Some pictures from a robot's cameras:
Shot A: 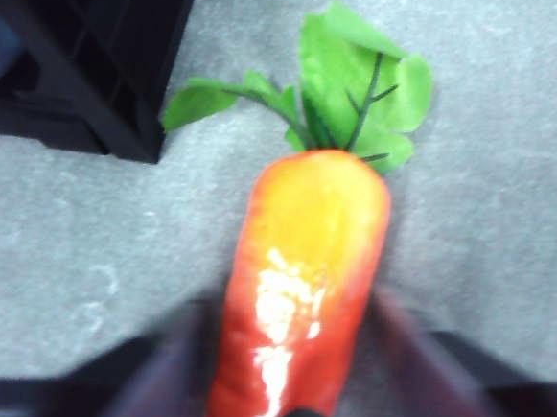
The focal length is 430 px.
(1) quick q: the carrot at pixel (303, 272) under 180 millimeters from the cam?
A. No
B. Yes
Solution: B.
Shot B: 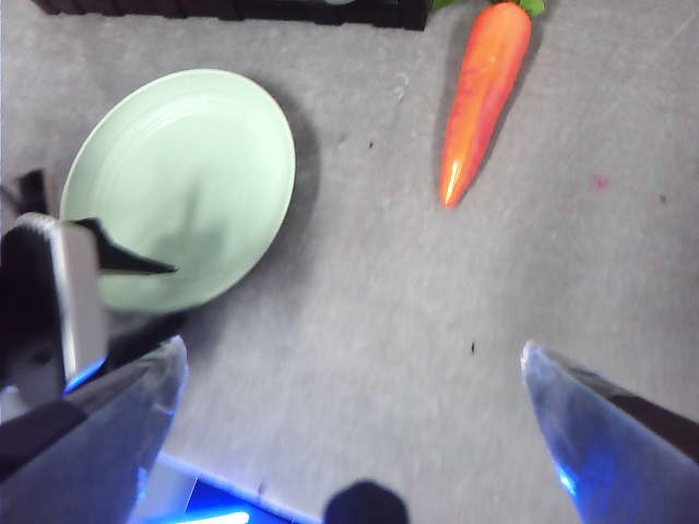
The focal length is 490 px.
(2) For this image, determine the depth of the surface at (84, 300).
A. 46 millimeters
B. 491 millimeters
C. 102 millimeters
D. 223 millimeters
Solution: D.
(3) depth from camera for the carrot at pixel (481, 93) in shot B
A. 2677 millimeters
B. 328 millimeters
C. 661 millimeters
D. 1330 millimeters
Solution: B.
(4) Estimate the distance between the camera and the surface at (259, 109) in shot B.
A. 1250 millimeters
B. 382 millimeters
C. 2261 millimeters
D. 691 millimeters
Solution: B.
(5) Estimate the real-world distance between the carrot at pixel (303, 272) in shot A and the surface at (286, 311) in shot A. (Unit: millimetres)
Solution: 10 millimeters
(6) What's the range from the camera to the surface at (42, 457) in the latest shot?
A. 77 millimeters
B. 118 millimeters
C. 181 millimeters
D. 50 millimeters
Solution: A.
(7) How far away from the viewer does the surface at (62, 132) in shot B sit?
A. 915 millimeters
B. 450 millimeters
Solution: B.
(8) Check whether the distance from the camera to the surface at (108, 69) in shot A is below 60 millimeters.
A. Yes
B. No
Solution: B.
